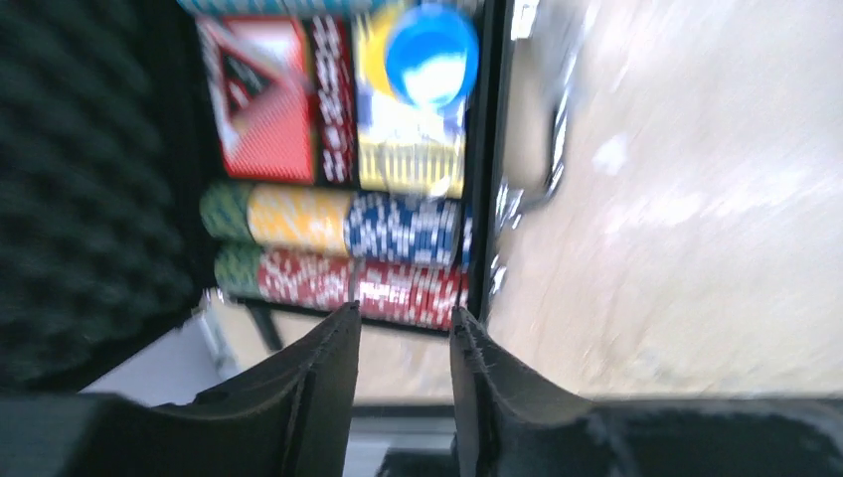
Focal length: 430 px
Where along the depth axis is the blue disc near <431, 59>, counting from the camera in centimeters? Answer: 21.8 cm
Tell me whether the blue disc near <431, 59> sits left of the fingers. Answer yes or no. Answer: no
